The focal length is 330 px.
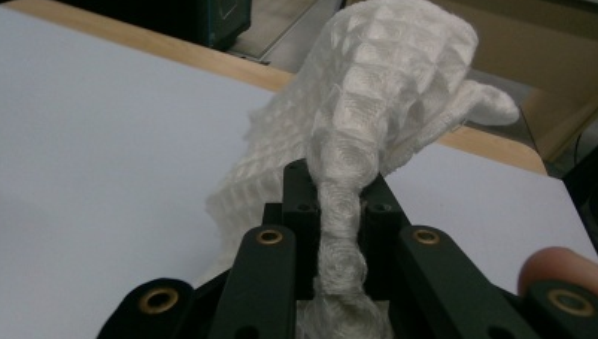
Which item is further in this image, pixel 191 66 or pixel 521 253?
pixel 191 66

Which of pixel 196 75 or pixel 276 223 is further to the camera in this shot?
pixel 196 75

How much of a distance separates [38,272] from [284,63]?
6.225ft

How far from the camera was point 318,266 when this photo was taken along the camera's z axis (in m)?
0.08

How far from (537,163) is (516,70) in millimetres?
1238

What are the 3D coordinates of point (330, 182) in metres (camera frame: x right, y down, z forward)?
(0.008, 0.004, 0.086)

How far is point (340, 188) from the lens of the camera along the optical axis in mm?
85

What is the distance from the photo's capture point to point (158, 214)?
0.25m

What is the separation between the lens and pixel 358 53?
0.10m

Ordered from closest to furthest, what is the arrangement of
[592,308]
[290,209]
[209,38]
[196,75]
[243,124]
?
[592,308]
[290,209]
[243,124]
[196,75]
[209,38]

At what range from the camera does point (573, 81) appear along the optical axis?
4.385 feet

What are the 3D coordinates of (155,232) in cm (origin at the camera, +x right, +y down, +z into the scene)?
(-10.5, 4.6, 23.8)

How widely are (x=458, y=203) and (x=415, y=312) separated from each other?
0.27 meters

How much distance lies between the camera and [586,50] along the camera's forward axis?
1252mm

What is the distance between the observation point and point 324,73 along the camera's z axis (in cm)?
13.3

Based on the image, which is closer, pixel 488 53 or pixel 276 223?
pixel 276 223

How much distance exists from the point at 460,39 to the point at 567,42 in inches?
62.80

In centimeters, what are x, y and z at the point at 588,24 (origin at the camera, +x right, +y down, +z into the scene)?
(108.7, -54.4, 120.1)

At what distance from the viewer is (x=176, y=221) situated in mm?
247

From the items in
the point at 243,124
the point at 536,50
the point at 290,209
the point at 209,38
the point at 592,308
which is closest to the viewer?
the point at 592,308

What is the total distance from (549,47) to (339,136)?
163.2 cm

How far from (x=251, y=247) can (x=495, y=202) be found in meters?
0.32

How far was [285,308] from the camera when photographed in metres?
0.06
